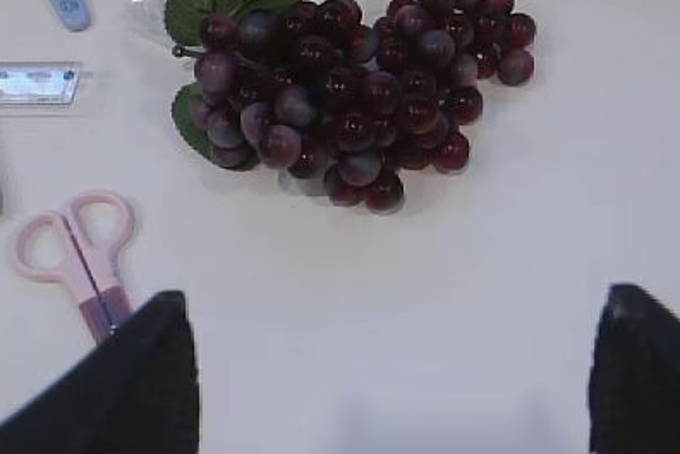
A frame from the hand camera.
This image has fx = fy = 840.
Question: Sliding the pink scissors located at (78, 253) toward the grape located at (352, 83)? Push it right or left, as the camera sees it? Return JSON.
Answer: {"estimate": "right"}

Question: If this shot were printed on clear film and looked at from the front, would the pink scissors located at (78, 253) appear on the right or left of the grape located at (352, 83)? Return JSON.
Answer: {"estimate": "left"}

